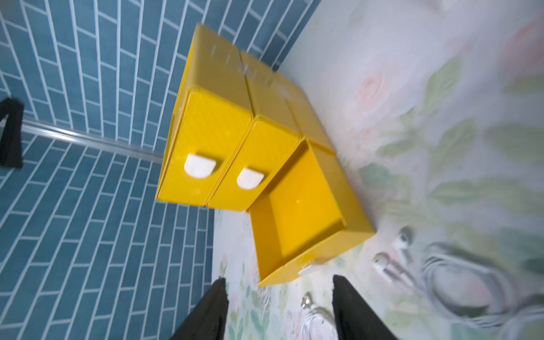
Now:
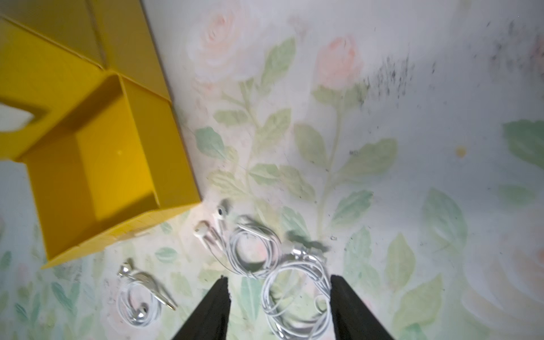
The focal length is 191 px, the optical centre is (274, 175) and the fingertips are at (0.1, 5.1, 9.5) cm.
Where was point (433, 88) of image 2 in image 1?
out of view
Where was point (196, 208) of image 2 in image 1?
[369, 240]
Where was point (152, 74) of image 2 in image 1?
[322, 137]
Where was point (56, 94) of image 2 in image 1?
[276, 159]
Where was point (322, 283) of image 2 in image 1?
out of view
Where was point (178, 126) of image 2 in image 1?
[343, 171]
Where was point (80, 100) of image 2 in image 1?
[285, 162]
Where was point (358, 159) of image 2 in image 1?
out of view
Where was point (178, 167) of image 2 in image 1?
[350, 199]
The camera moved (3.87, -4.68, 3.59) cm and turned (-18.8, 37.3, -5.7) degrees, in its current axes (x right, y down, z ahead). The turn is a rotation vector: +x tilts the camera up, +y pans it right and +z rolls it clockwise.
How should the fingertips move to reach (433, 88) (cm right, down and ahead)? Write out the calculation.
In image 1: out of view, so can't triangulate
Depth by eye: about 16.4 cm
Right of the camera: about 13.7 cm
Down from the camera: about -7.1 cm
From the fingertips = (right, down, depth) - fingertips = (13.7, -7.1, 16.4) - (0.1, 5.1, 9.5) = (13.6, -12.2, 6.9) cm
Is that point where the fingertips would close? no
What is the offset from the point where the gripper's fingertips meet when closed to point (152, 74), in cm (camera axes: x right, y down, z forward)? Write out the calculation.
In image 1: (322, 137)
Lens distortion: small
With the camera's turn undone = (322, 137) rotated by (18.8, -37.3, 5.7) degrees = (197, 57)
Disparity in x = 197 - 152 = 45 px
Pixels from centre = 197 - 274 = -77 px
Depth = (focal length * move right - pixels from centre * move ahead) / disparity = (191 * 3.87 - (-77) * 3.59) / 45 = (739.17 - (-276.43)) / 45 = 1015.6 / 45 = 22.6 cm
Right of the camera: about -14.4 cm
Down from the camera: about -11.3 cm
From the fingertips = (right, down, depth) - fingertips = (-14.4, -11.3, 22.6) - (0.1, 5.1, 9.5) = (-14.5, -16.4, 13.1) cm
Is that point where the fingertips would close? no
